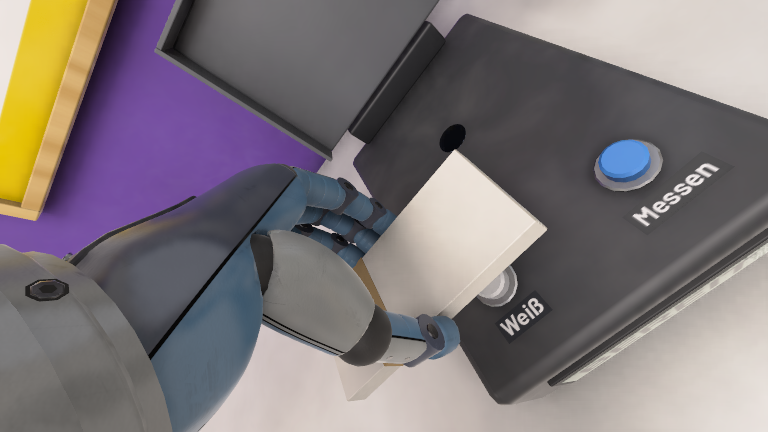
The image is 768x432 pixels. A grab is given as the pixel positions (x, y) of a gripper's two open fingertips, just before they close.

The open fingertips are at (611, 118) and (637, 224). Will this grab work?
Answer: Yes

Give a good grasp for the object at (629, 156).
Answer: [[556, 207], [717, 114]]

